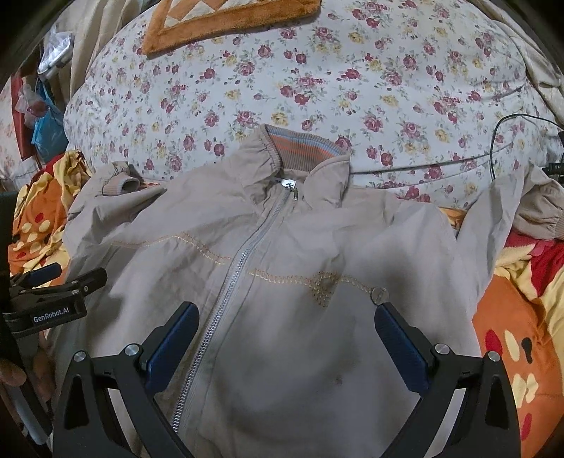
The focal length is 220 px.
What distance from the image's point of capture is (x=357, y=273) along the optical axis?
151 millimetres

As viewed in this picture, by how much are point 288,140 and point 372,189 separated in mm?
136

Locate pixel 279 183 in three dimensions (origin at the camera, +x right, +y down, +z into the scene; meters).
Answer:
(-0.009, -0.082, 0.305)

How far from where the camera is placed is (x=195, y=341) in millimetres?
129

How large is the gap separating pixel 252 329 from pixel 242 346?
0.044 ft

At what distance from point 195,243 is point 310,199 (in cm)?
15.1

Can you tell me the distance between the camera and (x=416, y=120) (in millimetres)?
255

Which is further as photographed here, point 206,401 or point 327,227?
point 327,227

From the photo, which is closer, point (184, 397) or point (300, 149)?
point (184, 397)

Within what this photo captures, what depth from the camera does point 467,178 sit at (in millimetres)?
253

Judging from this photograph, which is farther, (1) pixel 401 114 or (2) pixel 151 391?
(1) pixel 401 114

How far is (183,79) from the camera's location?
0.305 meters

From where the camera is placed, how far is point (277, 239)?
0.720 feet

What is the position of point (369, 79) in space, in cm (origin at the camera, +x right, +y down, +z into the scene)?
(13.9, -26.7, 26.5)

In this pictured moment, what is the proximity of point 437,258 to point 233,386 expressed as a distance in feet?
0.570

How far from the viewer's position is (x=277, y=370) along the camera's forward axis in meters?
0.112

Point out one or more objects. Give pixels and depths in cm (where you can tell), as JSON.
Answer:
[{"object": "embroidered chest motif", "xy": [323, 288], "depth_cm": 16.3}, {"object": "zipper", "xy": [244, 267], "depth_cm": 17.9}, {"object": "floral duvet", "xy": [317, 78], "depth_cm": 28.0}, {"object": "thin black cable", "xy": [492, 146]}, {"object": "orange-bordered cushion", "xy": [229, 21]}]

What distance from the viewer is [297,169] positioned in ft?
0.972
